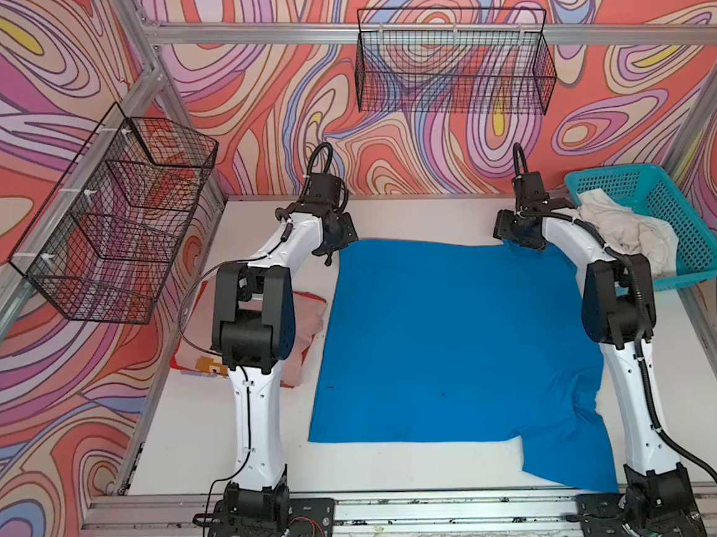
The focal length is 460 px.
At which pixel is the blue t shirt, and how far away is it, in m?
(496, 342), 0.963 m
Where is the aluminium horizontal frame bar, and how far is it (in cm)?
(356, 34), 89.3 cm
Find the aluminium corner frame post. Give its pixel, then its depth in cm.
(179, 100), 103.0 cm
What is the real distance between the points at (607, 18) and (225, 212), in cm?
102.2
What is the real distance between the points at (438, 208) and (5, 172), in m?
0.901
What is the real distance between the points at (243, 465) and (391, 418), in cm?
29.3
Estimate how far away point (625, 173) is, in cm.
118.6
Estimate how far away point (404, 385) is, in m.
0.893
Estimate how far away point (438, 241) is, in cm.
114.7
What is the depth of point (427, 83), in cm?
104.2
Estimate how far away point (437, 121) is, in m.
1.115
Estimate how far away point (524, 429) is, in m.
0.840
